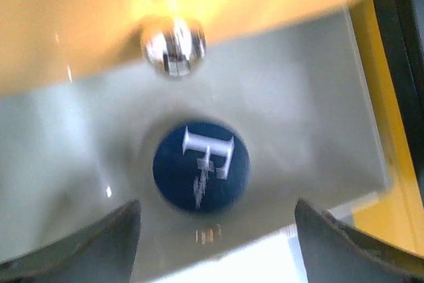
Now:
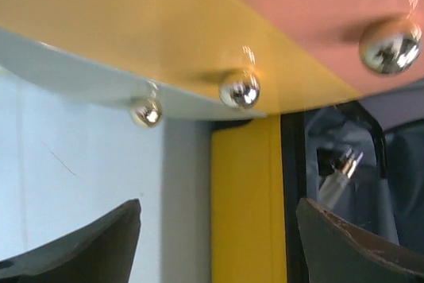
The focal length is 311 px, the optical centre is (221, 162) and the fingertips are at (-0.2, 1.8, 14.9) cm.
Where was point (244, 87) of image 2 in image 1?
[168, 42]
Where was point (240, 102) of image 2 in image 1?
[175, 66]
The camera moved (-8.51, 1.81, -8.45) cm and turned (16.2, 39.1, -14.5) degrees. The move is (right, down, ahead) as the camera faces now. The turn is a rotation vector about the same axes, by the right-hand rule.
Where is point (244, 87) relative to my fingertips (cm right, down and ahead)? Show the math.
In image 1: (168, 42)
Lens distortion: small
Corrected for the turn = (168, 42) rotated by (-16.2, -39.1, 14.5) degrees = (-71, 65)
Parallax in x = -71 - 244 = -315 px
Pixels from centre = -71 - 221 = -292 px
Depth = (focal length * move right - pixels from centre * move ahead) / parallax = (311 * (-8.51) - (-292) * (-8.45)) / (-315) = (-2646.61 - 2467.4) / (-315) = -5114.01 / (-315) = 16.2 cm
Right of the camera = (x - centre x) * depth / focal length = (244 - 221) * 16.2 / 311 = 1.2 cm
Down from the camera = (y - centre y) * depth / focal length = (87 - 162) * 16.2 / 311 = -3.9 cm
Offset = (right, down, depth) - fingertips = (1.2, -3.9, 16.2) - (-0.2, 1.8, 14.9) = (1.4, -5.7, 1.3) cm
Would the fingertips close on that exact spot? no
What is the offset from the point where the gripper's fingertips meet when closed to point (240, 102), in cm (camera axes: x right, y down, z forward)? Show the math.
In image 1: (175, 66)
Lens distortion: small
Corrected for the turn = (175, 66) rotated by (-16.2, -39.1, 14.5) degrees = (-73, 96)
Parallax in x = -73 - 240 = -313 px
Pixels from centre = -73 - 221 = -294 px
Depth = (focal length * move right - pixels from centre * move ahead) / parallax = (311 * (-8.51) - (-294) * (-8.45)) / (-313) = (-2646.61 - 2484.3) / (-313) = -5130.91 / (-313) = 16.4 cm
Right of the camera = (x - centre x) * depth / focal length = (240 - 221) * 16.4 / 311 = 1.0 cm
Down from the camera = (y - centre y) * depth / focal length = (102 - 162) * 16.4 / 311 = -3.2 cm
Offset = (right, down, depth) - fingertips = (1.0, -3.2, 16.4) - (-0.2, 1.8, 14.9) = (1.2, -5.0, 1.5) cm
Would the fingertips close on that exact spot? no
